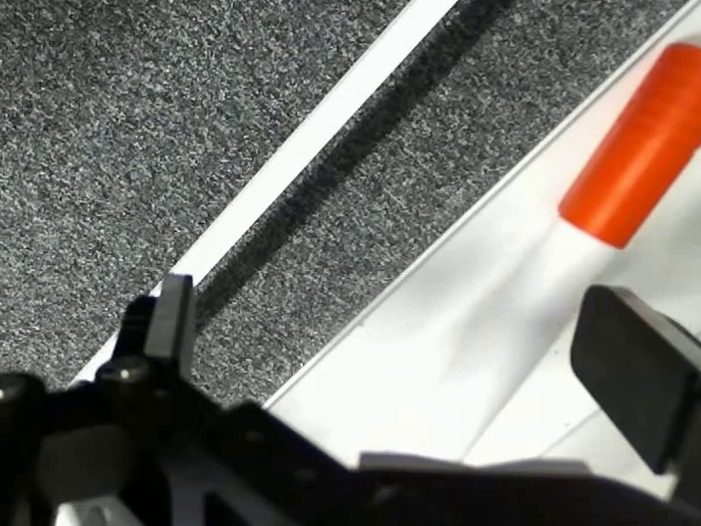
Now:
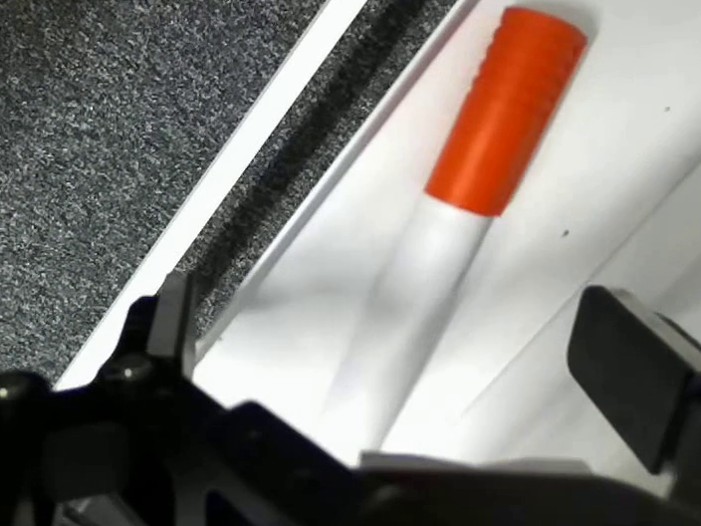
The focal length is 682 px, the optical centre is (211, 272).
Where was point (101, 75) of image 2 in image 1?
[180, 38]
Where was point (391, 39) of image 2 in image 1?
[479, 28]
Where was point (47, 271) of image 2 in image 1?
[106, 228]
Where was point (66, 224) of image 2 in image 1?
[129, 184]
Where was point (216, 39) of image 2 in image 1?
[301, 12]
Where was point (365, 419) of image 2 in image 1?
[484, 420]
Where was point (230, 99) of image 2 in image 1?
[307, 74]
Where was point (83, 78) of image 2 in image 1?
[163, 39]
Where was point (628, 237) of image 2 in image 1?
out of view
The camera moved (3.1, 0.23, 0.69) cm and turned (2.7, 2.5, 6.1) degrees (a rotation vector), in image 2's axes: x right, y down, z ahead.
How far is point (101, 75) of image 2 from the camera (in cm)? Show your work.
Same point in image 1: (180, 38)
Lens distortion: small
Corrected for the turn = (180, 38) rotated by (-2.7, -2.5, -6.1) degrees = (128, 79)
Disparity in x = 128 - 101 = 27 px
Pixels from centre = 128 - 211 = -83 px
Depth = (focal length * move right - pixels from centre * move ahead) / disparity = (682 * 3.1 - (-83) * 0.69) / 27 = (2114.2 - (-57.27)) / 27 = 2171.47 / 27 = 80.4 cm
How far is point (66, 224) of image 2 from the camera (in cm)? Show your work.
Same point in image 1: (129, 184)
Lens distortion: small
Corrected for the turn = (129, 184) rotated by (-2.7, -2.5, -6.1) degrees = (92, 227)
Disparity in x = 92 - 66 = 26 px
Pixels from centre = 92 - 211 = -119 px
Depth = (focal length * move right - pixels from centre * move ahead) / disparity = (682 * 3.1 - (-119) * 0.69) / 26 = (2114.2 - (-82.11)) / 26 = 2196.31 / 26 = 84.5 cm
